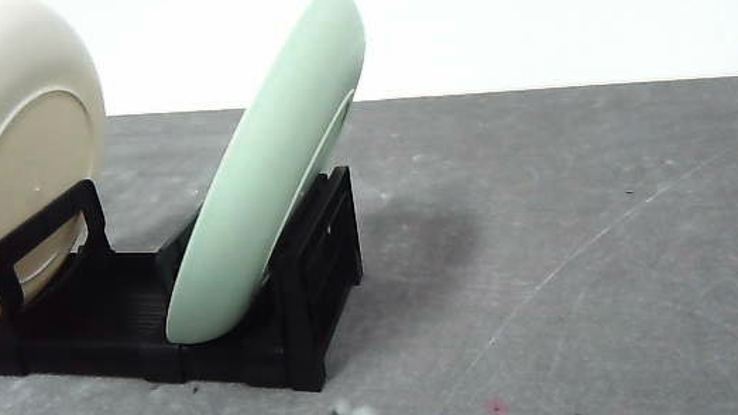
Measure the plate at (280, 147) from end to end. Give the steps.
Actual span ~ 17.3 cm
Opposite edges: (183, 342), (352, 3)
Span in the image = sqrt((352 - 183)**2 + (342 - 3)**2) = 379 px
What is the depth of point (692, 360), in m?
0.31
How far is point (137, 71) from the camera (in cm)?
79.5
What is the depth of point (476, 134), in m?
0.61
